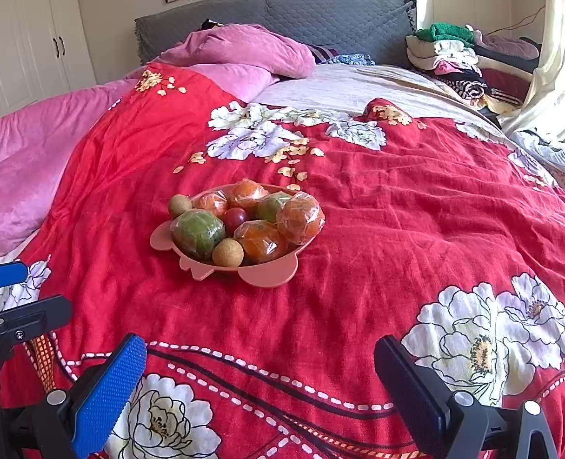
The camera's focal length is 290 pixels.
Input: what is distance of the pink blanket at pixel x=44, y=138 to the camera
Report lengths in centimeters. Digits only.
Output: 37.0
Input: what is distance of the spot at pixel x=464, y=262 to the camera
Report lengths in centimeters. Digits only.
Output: 21.2
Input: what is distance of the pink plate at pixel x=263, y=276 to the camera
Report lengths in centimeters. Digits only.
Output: 21.7
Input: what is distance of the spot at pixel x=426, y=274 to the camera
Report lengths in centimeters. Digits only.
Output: 20.5
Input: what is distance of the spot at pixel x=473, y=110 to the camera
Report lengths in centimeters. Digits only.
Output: 71.6
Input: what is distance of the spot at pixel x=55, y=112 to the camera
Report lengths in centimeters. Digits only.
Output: 39.2
